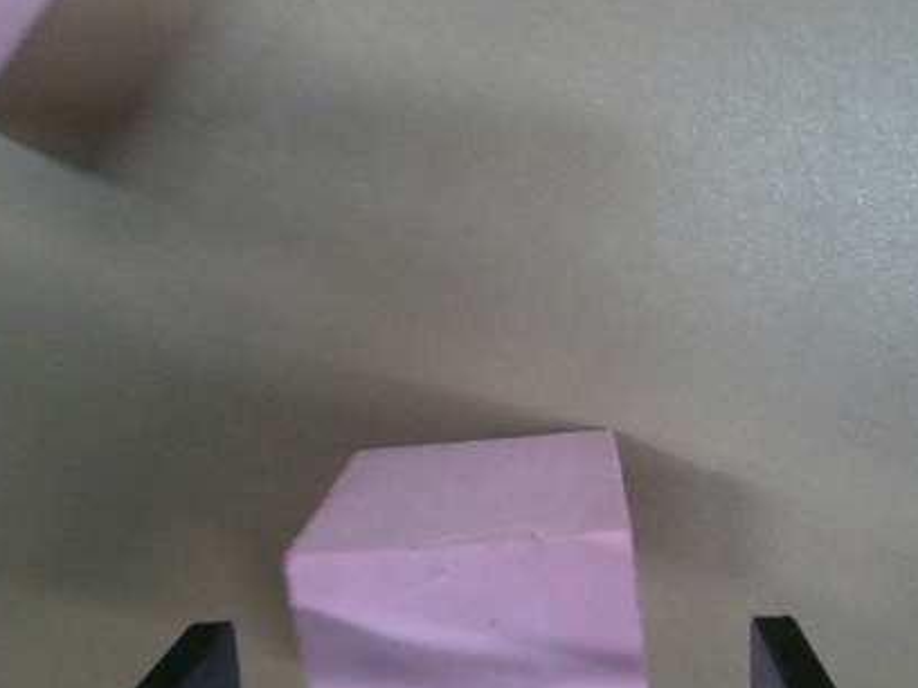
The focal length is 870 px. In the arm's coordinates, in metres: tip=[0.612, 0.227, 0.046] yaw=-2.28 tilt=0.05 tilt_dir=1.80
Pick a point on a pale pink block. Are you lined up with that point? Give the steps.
Pale pink block: pixel (475, 657)
Where the gripper would land: (496, 632)
Offset right in the picture ≈ -0.004 m
Offset up in the picture ≈ 0.000 m
Picture right, in the arm's axes = (cos(yaw), sin(yaw)) = (cos(-2.28), sin(-2.28)) = (-0.651, -0.759)
Picture up, in the arm's axes = (-sin(yaw), cos(yaw)) = (0.759, -0.651)
Move = offset right × picture right + offset up × picture up = -0.004 × (-0.651, -0.759) + 0.000 × (0.759, -0.651) = (0.003, 0.003) m
New position = tip + move = (0.612, 0.227) + (0.003, 0.003) = (0.615, 0.230) m
Length of the move = √(0.003² + 0.003²) = 0.004 m
Lined up (within 0.02 m)? 0.004 < 0.02, so yes
